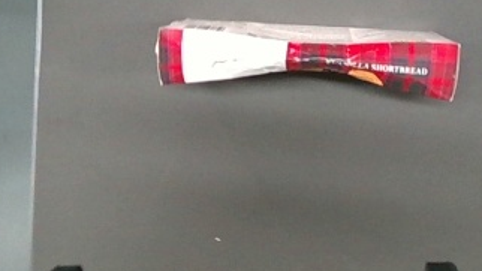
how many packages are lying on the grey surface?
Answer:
just one
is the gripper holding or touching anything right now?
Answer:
no, nothing
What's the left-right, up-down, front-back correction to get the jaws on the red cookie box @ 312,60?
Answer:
2.6 cm to the right / 2.7 cm up / 24.6 cm forward
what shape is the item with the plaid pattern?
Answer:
It's a long, narrow box shape, a bit crumpled along its length.
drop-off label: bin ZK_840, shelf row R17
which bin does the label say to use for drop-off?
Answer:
ZK_840
